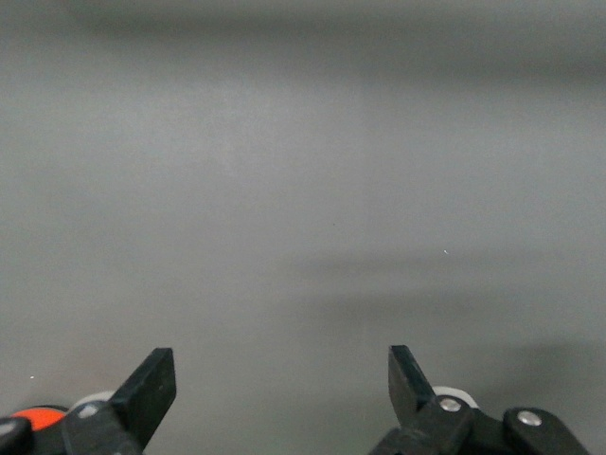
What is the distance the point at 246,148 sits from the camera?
56.8cm

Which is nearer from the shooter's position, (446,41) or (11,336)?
(446,41)

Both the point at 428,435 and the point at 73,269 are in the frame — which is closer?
the point at 428,435

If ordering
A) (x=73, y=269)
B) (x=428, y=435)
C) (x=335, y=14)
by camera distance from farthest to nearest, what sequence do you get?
(x=73, y=269), (x=335, y=14), (x=428, y=435)

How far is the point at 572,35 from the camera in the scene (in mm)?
563

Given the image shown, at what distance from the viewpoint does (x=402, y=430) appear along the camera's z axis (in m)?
0.09

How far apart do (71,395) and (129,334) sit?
0.15 metres

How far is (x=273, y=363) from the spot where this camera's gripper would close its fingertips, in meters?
0.49

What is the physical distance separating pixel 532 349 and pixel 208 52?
2.386ft

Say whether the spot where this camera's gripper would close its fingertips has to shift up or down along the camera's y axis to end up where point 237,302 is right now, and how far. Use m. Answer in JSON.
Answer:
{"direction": "down", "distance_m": 0.055}

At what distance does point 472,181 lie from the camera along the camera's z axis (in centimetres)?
59.1

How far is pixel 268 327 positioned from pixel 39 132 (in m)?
0.47

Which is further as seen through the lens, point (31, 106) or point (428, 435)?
point (31, 106)

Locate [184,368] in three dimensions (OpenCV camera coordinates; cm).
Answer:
(-20.6, 23.1, 61.8)

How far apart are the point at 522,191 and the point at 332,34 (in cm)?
39.2

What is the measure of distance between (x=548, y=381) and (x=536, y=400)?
41mm

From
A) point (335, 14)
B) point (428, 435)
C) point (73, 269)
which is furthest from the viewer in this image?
point (73, 269)

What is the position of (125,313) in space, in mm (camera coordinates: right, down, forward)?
(-297, 134, 600)

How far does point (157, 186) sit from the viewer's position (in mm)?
571

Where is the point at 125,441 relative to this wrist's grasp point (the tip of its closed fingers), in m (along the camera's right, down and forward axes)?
(-0.034, -0.011, -0.076)

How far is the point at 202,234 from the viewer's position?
585 mm

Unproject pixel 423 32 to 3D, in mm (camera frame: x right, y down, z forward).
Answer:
(179, -302, 553)

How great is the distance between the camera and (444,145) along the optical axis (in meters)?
0.58

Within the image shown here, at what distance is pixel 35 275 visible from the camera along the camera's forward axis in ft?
1.92

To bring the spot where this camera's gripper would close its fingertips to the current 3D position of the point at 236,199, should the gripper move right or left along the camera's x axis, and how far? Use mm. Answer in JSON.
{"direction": "left", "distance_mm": 100}

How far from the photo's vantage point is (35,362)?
0.61 m

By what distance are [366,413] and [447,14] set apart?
2.182 ft
